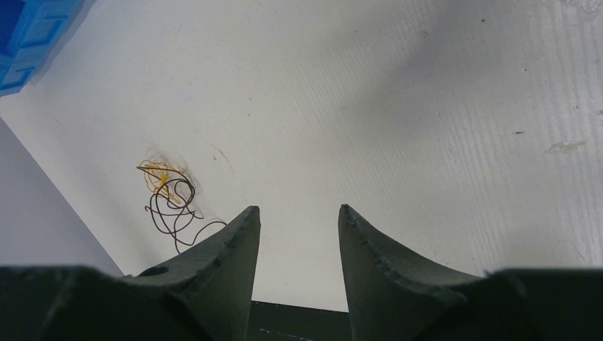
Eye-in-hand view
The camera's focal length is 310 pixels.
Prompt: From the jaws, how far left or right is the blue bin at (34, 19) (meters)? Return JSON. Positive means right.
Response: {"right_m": -0.263}

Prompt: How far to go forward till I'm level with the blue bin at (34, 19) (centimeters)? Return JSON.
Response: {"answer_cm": 22.6}

